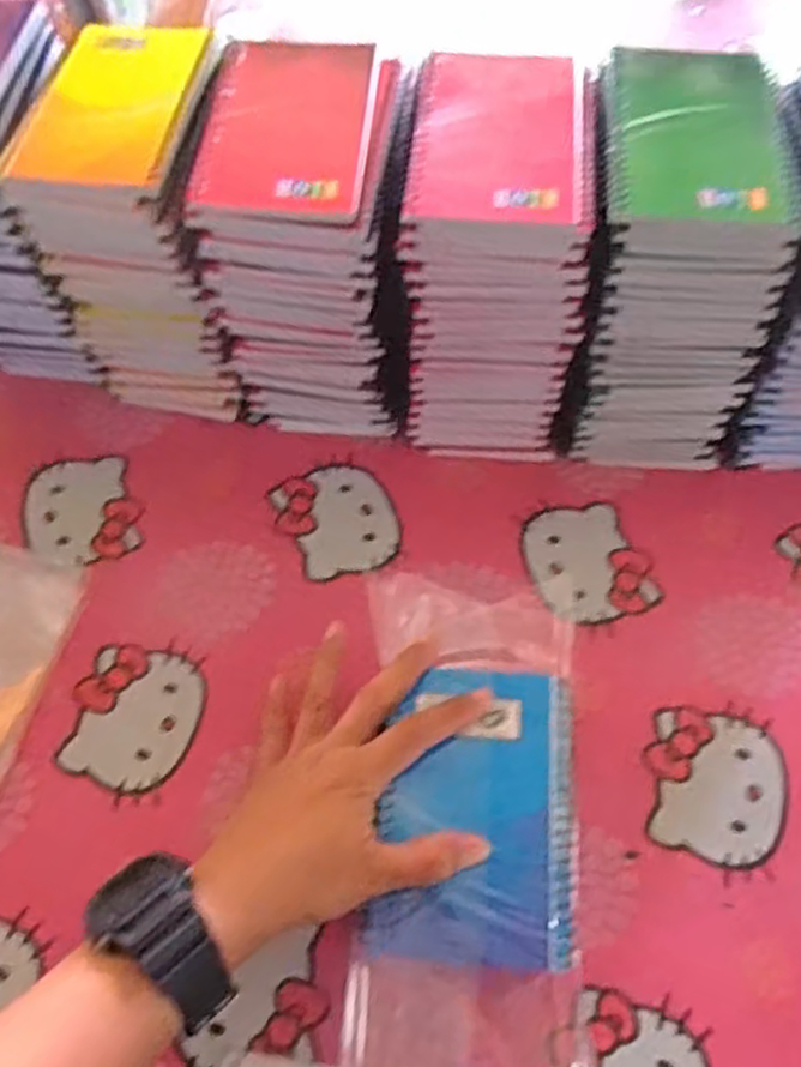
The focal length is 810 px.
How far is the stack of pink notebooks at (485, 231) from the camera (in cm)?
48.6
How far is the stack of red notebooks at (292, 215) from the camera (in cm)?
49.3
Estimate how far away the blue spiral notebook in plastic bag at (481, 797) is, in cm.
37.9
